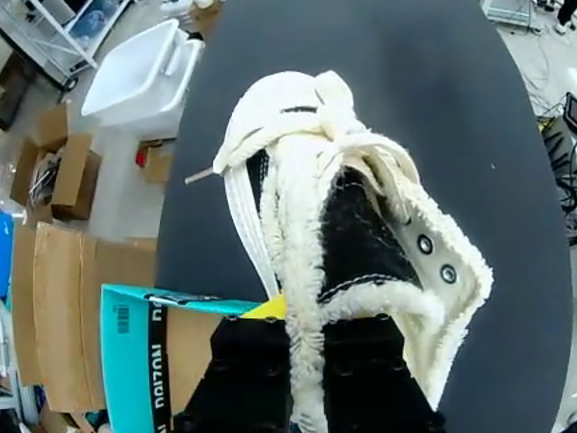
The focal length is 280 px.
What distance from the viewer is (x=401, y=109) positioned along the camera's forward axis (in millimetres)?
412

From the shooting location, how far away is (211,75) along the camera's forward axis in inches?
21.21

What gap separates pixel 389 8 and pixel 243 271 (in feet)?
2.037

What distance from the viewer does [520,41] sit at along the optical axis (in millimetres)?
1120

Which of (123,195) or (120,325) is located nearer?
(120,325)

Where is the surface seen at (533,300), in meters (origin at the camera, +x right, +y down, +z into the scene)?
(0.359, 0.139, 0.288)

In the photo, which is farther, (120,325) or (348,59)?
(348,59)

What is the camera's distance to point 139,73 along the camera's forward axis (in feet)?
2.687

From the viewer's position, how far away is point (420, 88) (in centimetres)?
41.2

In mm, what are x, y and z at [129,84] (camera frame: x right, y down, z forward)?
(-585, -456, 820)

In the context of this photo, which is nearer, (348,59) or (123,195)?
(348,59)

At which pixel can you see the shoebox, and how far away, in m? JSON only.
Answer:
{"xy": [140, 348], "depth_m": 0.339}

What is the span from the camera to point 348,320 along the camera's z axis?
8.7cm

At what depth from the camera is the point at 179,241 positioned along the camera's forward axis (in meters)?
0.463

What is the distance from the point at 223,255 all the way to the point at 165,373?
0.756 feet

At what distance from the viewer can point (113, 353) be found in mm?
293

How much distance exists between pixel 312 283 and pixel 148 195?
5.145 ft

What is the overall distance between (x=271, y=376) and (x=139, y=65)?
1.091 metres

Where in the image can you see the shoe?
(333, 211)
